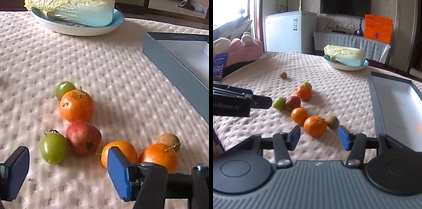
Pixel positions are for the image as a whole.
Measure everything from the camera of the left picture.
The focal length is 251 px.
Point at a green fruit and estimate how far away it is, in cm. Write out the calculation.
Location: (54, 148)
Edge pixels: (42, 136), (64, 158)
Apparent size = sqrt((64 - 42)^2 + (158 - 136)^2) = 31 px
Physical size: about 3.0 cm
Distance = focal length * physical size / apparent size = 251 * 3.0 / 31 = 24.3 cm
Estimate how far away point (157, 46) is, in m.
0.400
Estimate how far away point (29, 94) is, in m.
0.322
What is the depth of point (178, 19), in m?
2.409
